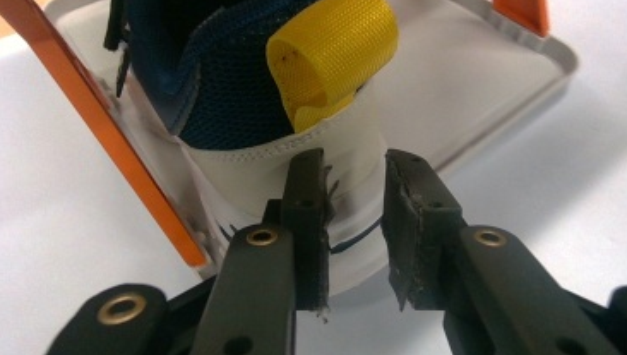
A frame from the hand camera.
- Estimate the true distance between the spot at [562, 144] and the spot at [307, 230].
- 7.0 inches
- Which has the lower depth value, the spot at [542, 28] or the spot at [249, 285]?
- the spot at [249, 285]
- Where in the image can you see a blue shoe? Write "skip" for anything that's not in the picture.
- [252, 91]
